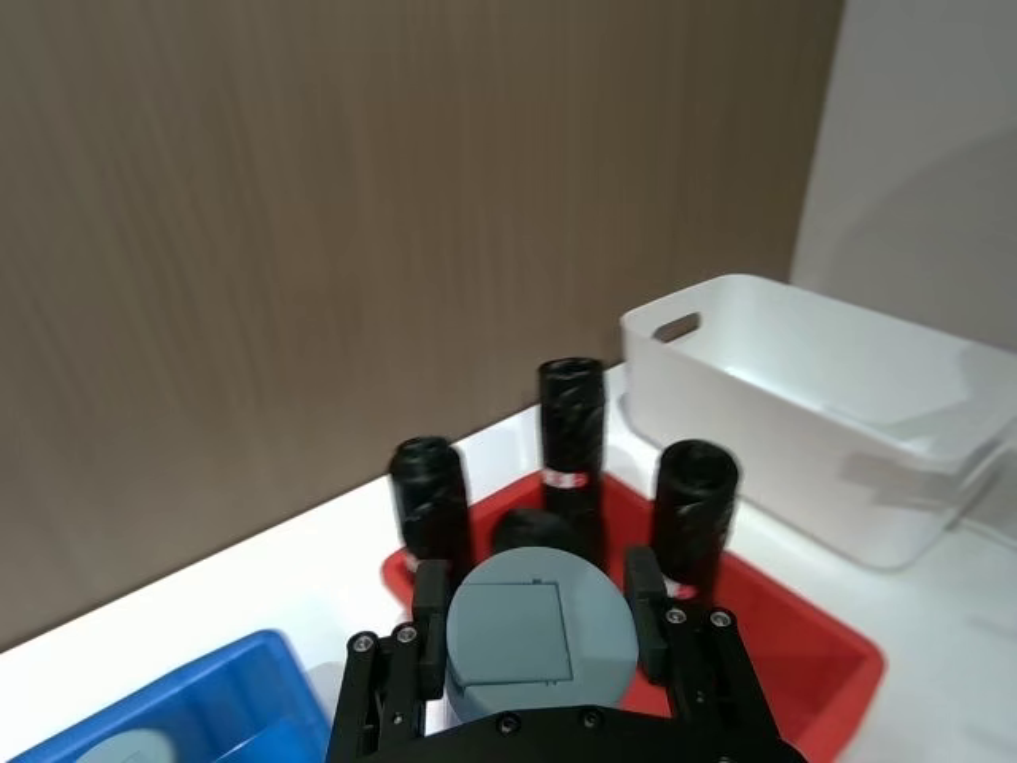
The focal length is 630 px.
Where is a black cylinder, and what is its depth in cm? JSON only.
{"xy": [696, 472], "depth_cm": 31.7}
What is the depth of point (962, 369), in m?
0.53
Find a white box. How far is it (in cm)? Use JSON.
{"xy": [909, 412], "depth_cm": 57.2}
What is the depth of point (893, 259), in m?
0.80
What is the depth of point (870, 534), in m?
0.44
